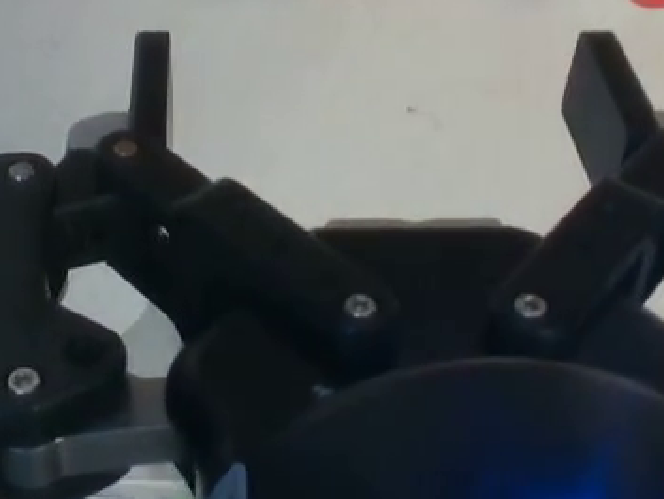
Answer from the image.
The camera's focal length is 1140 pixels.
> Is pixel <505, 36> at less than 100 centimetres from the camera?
yes
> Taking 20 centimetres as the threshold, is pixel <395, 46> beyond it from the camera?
yes
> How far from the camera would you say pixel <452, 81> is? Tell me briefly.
It's about 47.5 centimetres away.
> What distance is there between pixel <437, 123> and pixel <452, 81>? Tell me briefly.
It comes to 2.1 centimetres.
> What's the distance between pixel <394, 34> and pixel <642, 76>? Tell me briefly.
Looks like 11.1 centimetres.
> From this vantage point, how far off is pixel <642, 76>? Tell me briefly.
That's 49.0 centimetres.
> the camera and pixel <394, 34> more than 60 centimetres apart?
no
